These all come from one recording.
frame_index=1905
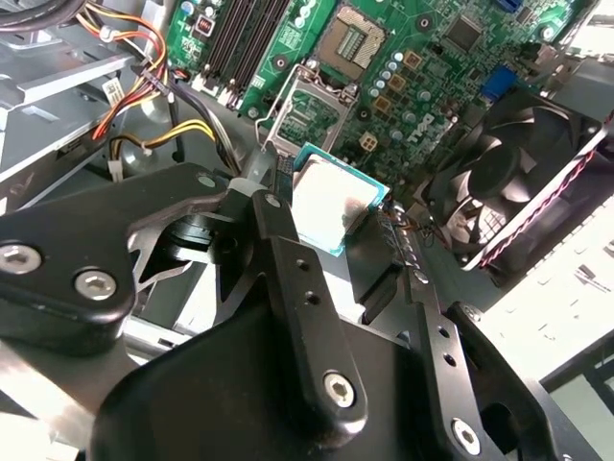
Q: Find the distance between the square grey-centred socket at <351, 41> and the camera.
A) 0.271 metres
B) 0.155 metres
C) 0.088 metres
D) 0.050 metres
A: A
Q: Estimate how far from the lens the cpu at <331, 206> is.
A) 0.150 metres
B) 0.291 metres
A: A
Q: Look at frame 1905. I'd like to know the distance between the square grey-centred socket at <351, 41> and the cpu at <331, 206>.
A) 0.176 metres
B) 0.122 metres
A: A
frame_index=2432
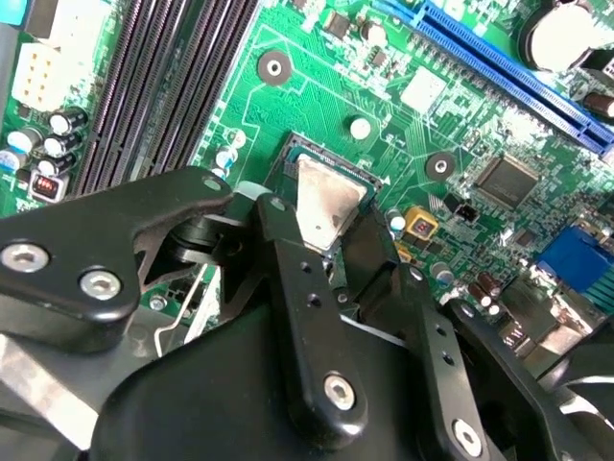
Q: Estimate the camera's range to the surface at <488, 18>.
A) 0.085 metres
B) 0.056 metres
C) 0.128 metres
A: C
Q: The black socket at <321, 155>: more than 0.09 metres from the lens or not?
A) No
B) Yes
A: B
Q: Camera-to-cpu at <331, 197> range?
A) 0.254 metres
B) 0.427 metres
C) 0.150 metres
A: C
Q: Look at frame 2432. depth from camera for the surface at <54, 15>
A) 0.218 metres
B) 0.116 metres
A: B
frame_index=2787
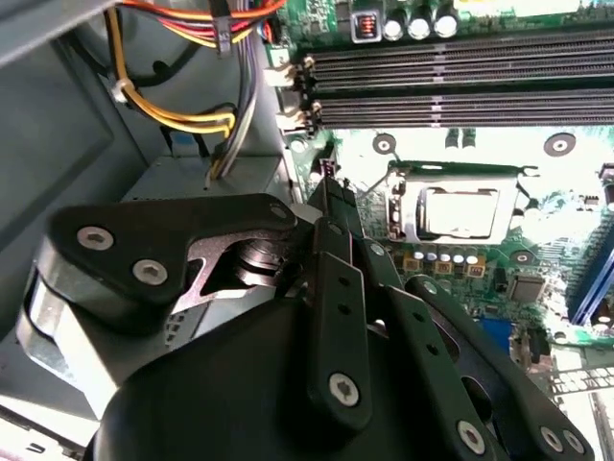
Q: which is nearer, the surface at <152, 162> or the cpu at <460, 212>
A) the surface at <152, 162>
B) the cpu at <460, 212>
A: B
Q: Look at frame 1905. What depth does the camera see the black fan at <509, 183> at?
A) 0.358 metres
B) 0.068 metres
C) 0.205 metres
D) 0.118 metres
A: C
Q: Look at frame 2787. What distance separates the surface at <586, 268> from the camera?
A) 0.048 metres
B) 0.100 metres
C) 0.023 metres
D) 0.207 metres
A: D
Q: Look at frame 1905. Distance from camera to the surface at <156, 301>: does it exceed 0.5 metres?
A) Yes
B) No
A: B
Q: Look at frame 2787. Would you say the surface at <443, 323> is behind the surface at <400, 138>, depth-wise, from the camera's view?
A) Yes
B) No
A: B
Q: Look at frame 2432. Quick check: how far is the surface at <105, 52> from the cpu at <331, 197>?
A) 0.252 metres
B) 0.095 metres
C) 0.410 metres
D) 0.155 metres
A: B
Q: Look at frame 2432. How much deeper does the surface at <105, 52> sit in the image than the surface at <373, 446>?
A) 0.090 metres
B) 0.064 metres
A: B
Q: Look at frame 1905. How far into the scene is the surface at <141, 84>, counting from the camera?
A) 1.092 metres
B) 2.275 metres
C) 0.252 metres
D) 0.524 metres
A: C
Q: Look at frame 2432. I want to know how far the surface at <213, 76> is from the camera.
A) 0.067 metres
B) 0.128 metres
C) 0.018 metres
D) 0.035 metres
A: B
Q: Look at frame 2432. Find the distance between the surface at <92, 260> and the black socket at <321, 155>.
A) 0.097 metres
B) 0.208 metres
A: A
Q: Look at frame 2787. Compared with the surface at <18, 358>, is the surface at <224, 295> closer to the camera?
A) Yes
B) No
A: A
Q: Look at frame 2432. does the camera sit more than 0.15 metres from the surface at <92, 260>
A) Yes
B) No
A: B
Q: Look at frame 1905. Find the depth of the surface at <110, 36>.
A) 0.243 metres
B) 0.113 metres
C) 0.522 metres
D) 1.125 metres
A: A
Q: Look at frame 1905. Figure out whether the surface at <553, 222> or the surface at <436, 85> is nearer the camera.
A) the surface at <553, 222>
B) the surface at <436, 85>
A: A
